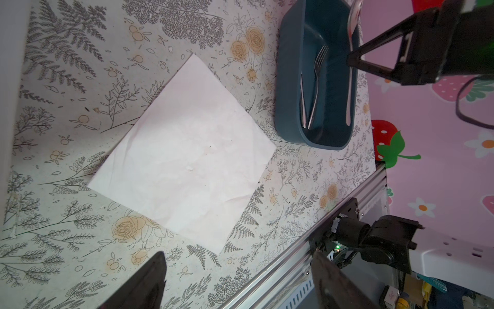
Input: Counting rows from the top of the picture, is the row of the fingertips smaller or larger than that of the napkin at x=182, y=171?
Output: larger
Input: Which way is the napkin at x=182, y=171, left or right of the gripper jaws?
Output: left
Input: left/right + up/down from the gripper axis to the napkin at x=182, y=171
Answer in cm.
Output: left 7.6cm, down 2.9cm
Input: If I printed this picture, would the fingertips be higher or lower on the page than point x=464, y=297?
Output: higher
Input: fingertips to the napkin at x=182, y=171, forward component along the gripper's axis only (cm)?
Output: about 14.7cm
